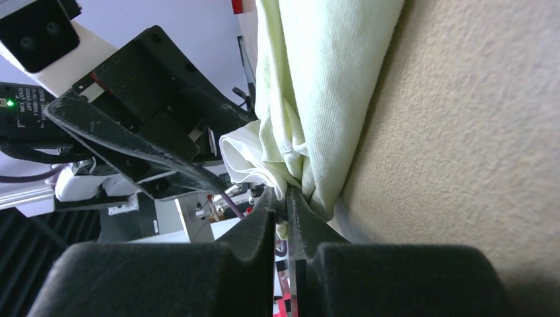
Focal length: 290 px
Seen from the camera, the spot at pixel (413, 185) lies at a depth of 7.9cm.
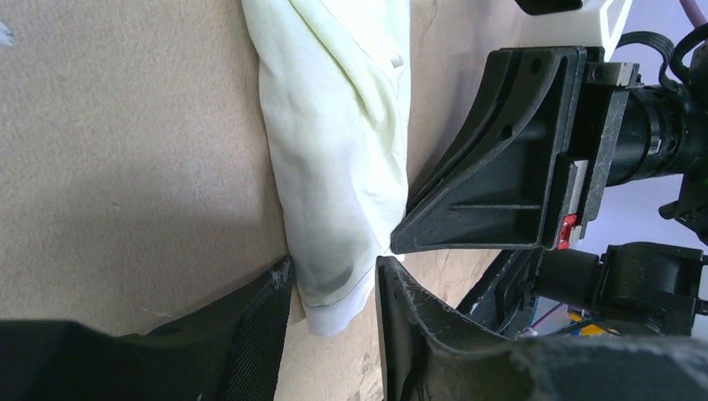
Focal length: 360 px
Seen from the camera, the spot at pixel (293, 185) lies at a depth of 13.4cm.
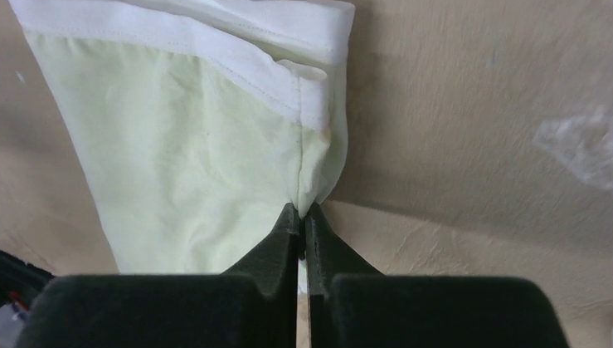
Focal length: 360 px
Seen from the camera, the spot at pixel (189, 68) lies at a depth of 15.4cm.
